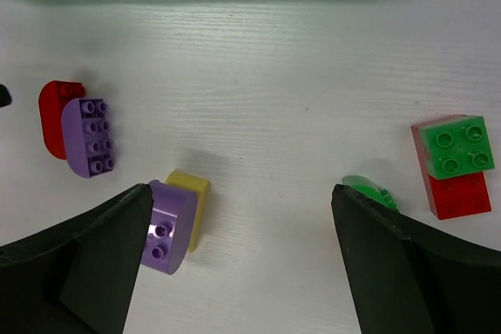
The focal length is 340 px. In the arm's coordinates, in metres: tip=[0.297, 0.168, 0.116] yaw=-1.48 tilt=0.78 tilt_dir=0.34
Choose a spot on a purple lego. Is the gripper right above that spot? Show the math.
Purple lego: pixel (84, 126)
Where the gripper would land: (278, 155)
Gap right in the picture ≈ -0.147 m
Gap up in the picture ≈ 0.023 m
Picture right, in the arm's axes = (cos(yaw), sin(yaw)) = (cos(-1.48), sin(-1.48)) = (0.091, -0.996)
Picture up, in the arm's axes = (-sin(yaw), cos(yaw)) = (0.996, 0.091)
Move = gap right × picture right + gap up × picture up = -0.147 × (0.091, -0.996) + 0.023 × (0.996, 0.091) = (0.010, 0.149) m
Target = tip + move = (0.297, 0.168) + (0.010, 0.149) = (0.307, 0.317) m
Distance to move = √(0.010² + 0.149²) = 0.149 m
Lined up (within 0.02 m)? 0.149 ≥ 0.02, so no
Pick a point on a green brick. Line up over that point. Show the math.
Green brick: pixel (456, 146)
Where the gripper would land: (278, 155)
Gap right in the picture ≈ 0.110 m
Gap up in the picture ≈ 0.014 m
Picture right, in the arm's axes = (cos(yaw), sin(yaw)) = (cos(-1.48), sin(-1.48)) = (0.091, -0.996)
Picture up, in the arm's axes = (-sin(yaw), cos(yaw)) = (0.996, 0.091)
Move = gap right × picture right + gap up × picture up = 0.110 × (0.091, -0.996) + 0.014 × (0.996, 0.091) = (0.024, -0.108) m
Target = tip + move = (0.297, 0.168) + (0.024, -0.108) = (0.321, 0.060) m
Distance to move = √(0.024² + (-0.108)²) = 0.111 m
Already lined up (within 0.02 m)? 0.111 ≥ 0.02, so no
